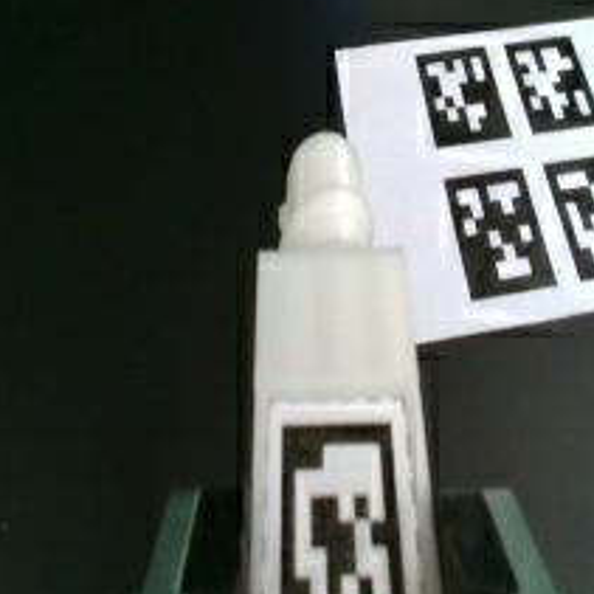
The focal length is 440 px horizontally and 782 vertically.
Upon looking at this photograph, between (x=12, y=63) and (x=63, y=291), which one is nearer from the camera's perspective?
(x=63, y=291)

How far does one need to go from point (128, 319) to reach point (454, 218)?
179 mm

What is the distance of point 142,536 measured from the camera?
0.196m

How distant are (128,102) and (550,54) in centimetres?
27.4

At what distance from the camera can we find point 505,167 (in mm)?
260

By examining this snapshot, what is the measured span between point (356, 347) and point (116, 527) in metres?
0.152

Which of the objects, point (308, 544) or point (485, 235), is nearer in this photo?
point (308, 544)

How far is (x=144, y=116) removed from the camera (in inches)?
10.86

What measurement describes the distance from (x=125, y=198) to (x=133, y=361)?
62 mm

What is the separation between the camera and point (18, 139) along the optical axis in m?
0.270

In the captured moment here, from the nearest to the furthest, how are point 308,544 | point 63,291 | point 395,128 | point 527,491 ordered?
point 308,544, point 527,491, point 63,291, point 395,128

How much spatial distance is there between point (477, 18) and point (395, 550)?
0.939ft

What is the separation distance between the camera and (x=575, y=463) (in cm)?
20.4

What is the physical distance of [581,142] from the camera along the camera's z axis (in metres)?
0.266

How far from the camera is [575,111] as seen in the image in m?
0.275

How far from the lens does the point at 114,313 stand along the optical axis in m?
0.231

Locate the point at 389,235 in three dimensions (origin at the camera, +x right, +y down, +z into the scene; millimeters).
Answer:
(52, -19, 245)

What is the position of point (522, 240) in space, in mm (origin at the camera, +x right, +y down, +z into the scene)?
(124, -18, 243)

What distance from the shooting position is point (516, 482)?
0.201m

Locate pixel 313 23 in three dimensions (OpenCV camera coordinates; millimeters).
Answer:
(12, -105, 303)

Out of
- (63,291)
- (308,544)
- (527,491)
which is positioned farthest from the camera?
(63,291)

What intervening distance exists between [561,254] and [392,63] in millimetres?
121

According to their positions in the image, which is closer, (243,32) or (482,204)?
(482,204)
